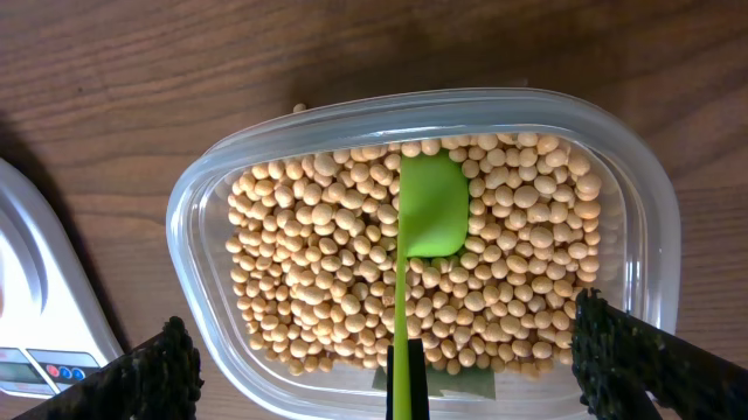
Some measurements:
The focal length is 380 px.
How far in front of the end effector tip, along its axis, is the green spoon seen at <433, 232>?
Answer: 1.8 in
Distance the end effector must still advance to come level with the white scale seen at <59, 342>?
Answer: 5.2 in
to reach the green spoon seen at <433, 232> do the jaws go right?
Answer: yes
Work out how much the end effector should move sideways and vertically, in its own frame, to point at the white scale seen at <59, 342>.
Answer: left: 8.8 in, down: 5.1 in
